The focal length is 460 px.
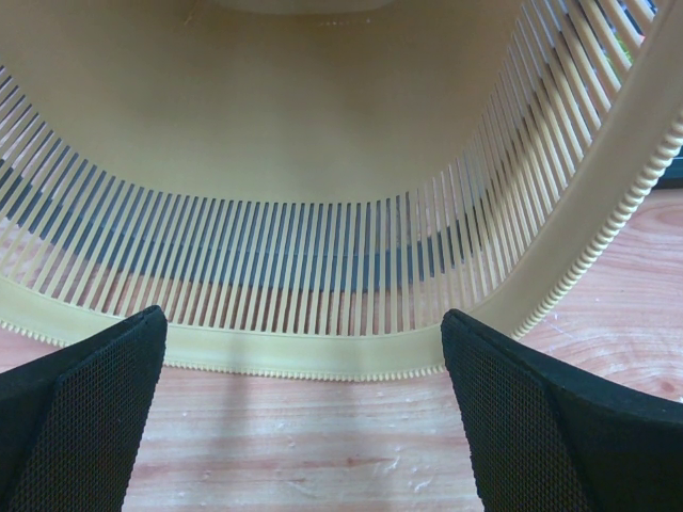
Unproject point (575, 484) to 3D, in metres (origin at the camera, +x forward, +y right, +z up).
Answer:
(0.080, 0.040, -0.039)

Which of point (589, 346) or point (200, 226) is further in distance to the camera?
point (200, 226)

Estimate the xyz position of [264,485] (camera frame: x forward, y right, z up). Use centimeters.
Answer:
(19.9, -3.4, -10.1)

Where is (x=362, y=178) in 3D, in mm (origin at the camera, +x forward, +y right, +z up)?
(279, 12, 46)

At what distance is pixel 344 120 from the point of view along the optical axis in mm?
301

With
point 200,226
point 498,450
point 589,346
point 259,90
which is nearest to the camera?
point 498,450

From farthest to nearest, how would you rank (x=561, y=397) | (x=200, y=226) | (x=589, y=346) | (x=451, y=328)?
(x=200, y=226) > (x=589, y=346) > (x=451, y=328) > (x=561, y=397)

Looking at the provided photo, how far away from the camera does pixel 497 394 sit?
0.111 m

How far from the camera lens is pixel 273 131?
29.9cm

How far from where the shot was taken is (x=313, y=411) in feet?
0.712

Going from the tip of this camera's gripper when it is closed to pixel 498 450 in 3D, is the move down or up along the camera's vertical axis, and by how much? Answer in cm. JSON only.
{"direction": "down", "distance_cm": 2.6}

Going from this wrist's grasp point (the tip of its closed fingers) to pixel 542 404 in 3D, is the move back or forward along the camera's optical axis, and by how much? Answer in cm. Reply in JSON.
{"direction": "back", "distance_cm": 5.7}

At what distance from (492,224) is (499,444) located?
105 millimetres

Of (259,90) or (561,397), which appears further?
(259,90)

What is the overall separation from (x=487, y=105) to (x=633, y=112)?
0.114 metres

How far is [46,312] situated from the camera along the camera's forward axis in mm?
214

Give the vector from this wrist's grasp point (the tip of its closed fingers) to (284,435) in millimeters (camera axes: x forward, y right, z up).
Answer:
(62, -14, -63)

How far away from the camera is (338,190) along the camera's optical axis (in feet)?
0.904

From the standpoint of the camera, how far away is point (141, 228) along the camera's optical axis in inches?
10.00

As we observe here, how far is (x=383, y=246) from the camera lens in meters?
0.252

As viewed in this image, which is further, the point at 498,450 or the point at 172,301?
the point at 172,301

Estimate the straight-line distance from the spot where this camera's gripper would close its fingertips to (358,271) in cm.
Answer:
10.1

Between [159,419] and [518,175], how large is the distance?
190 millimetres

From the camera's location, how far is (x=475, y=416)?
0.126 m

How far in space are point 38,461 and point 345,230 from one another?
200mm

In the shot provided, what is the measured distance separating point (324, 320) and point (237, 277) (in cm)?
5.3

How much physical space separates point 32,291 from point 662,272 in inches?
12.84
